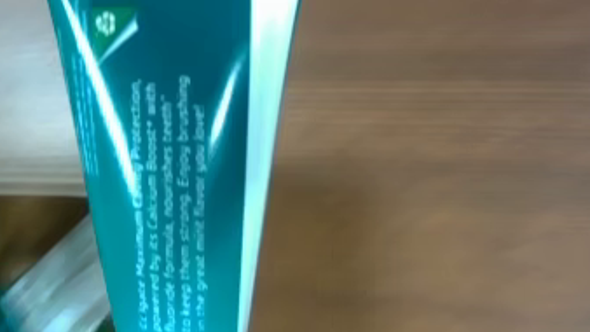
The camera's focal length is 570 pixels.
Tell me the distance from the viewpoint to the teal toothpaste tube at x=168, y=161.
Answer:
59 mm
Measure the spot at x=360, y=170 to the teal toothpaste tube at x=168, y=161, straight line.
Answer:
204 mm
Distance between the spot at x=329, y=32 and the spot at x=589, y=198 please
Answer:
124 mm
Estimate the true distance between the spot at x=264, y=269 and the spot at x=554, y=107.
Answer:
138 mm
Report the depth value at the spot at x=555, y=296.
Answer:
248 mm
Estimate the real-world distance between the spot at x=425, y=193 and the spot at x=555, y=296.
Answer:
66 mm
